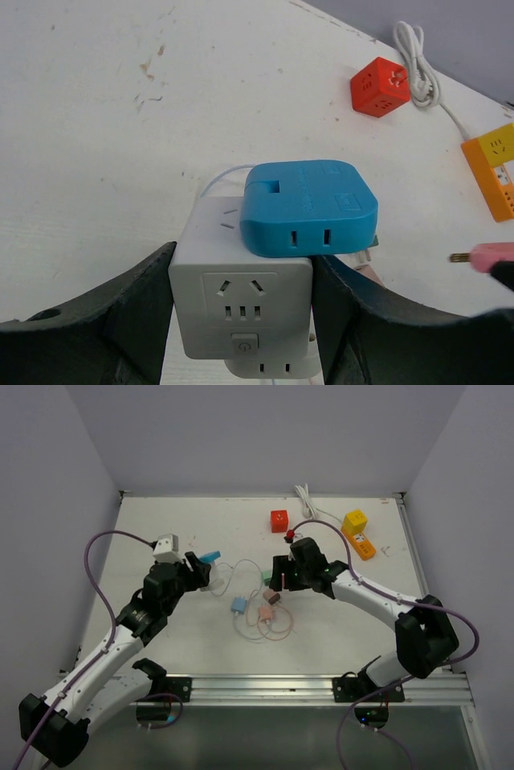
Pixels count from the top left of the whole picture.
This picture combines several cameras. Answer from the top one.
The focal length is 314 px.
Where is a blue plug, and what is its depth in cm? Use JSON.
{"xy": [309, 204], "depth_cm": 12.5}
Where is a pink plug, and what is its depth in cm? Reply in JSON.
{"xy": [491, 257], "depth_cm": 23.5}
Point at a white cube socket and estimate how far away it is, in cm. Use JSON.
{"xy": [242, 301], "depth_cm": 12.7}
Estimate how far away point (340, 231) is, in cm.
11.7
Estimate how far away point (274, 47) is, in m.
0.448
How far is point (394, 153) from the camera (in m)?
0.494
